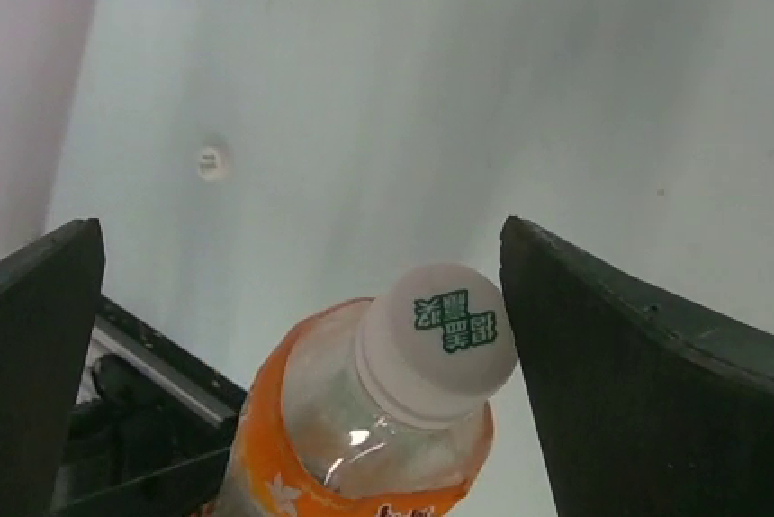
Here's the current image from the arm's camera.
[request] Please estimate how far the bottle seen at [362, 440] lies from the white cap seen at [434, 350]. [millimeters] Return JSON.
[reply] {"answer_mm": 29}
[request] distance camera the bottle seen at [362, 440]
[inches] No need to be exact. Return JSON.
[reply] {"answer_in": 6}
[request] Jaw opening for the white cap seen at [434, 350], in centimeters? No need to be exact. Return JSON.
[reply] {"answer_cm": 3}
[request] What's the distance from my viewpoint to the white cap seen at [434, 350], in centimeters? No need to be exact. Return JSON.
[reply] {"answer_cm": 14}
